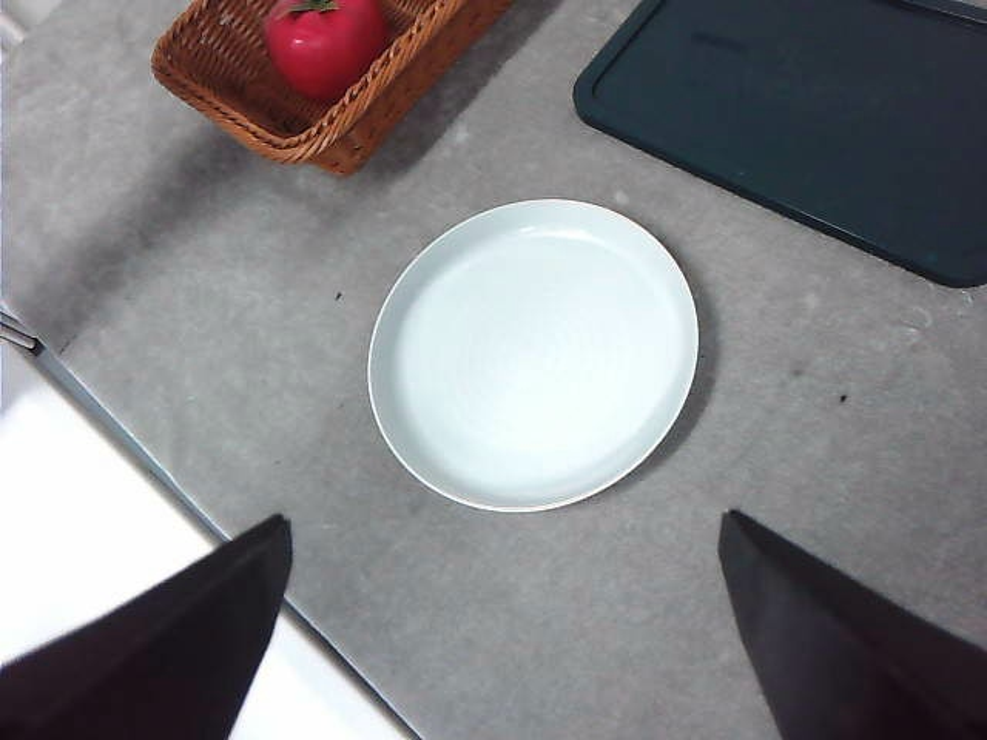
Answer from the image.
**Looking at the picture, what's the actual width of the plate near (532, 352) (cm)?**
Roughly 18.6 cm

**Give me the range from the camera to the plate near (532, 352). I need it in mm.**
Roughly 394 mm

